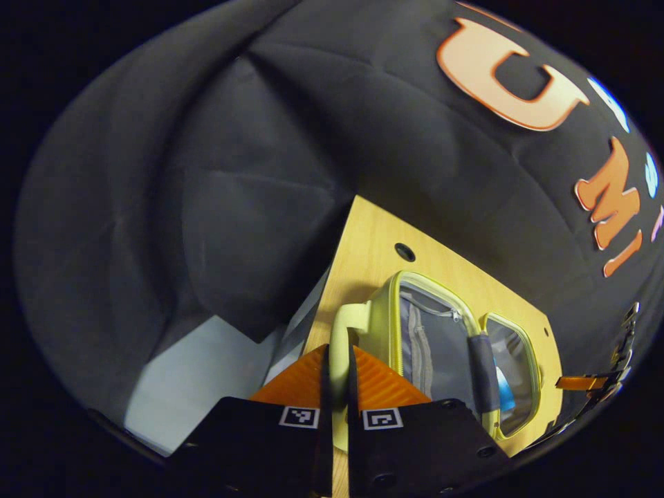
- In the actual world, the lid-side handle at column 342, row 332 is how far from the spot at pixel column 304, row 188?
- 17 inches
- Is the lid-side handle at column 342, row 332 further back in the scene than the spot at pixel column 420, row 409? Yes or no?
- yes
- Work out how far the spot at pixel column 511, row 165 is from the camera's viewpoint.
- 13 inches
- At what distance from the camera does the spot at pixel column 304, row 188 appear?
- 20 inches
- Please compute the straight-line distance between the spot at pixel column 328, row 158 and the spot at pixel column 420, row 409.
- 20 inches
